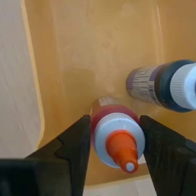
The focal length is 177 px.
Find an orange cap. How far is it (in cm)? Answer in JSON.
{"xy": [116, 135], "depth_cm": 8.4}
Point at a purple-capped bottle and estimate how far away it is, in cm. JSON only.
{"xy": [178, 84], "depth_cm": 9.9}
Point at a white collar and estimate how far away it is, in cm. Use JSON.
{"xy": [102, 128], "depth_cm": 8.9}
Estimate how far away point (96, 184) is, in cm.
11.0
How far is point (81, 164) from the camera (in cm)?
8.5
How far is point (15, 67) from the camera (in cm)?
17.7
